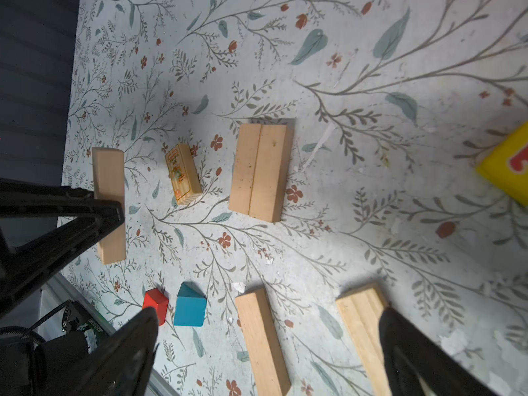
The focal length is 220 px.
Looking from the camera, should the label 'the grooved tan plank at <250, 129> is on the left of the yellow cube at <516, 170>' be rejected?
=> no
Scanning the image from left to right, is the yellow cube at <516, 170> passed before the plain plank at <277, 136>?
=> no
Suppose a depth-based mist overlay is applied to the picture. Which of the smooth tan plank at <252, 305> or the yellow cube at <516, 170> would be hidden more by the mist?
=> the smooth tan plank
